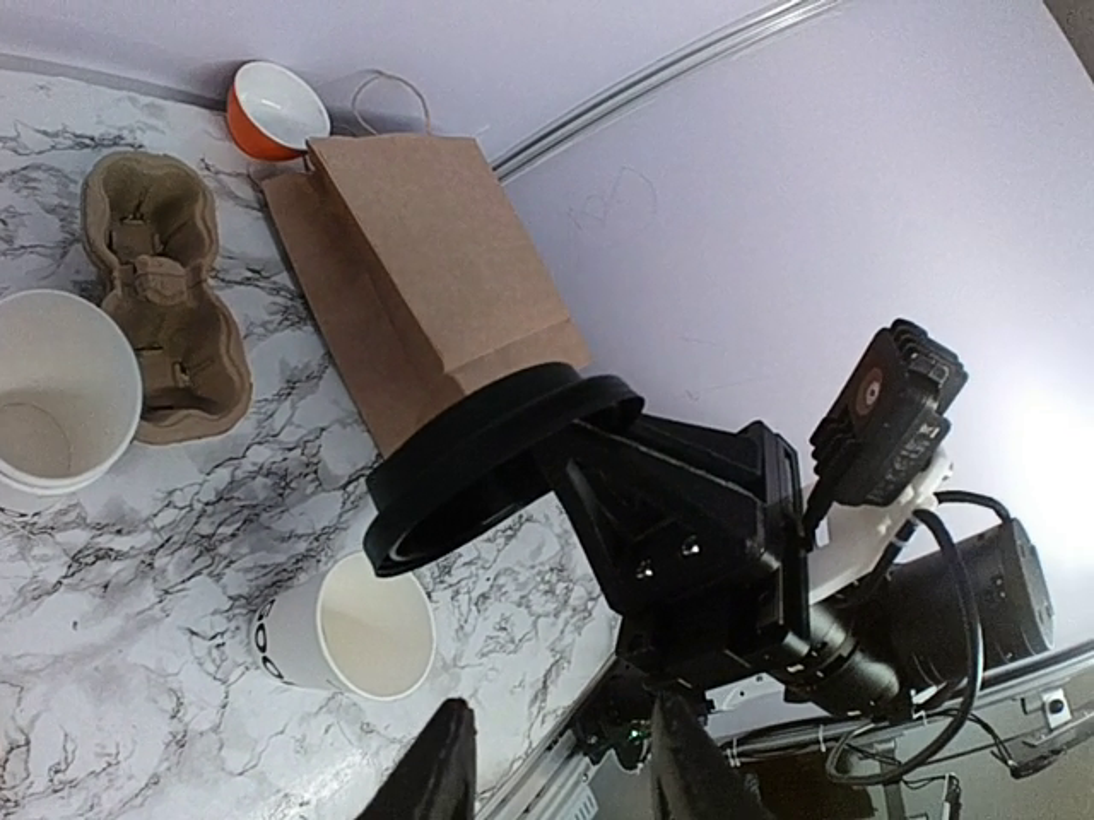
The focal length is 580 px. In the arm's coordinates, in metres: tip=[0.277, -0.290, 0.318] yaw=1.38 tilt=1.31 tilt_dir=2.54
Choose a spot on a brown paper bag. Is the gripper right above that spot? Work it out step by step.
Brown paper bag: at (435, 299)
Spot straight below the gripper: (111, 707)
Gap right in the image ≈ 0.109 m
Gap up in the image ≈ 0.353 m
Image right, in the arm's axes = (cos(yaw), sin(yaw)) = (cos(1.38), sin(1.38)) = (0.190, 0.982)
Image up, in the arm's axes = (-sin(yaw), cos(yaw)) = (-0.982, 0.190)
Move = gap right × image right + gap up × image up = 0.109 × (0.190, 0.982) + 0.353 × (-0.982, 0.190) = (-0.326, 0.174) m
New position = tip + move = (0.277, -0.290) + (-0.326, 0.174) = (-0.049, -0.116) m
Length of the move = √((-0.326)² + 0.174²) = 0.370 m
Lined up (within 0.02 m)? 0.370 ≥ 0.02, so no
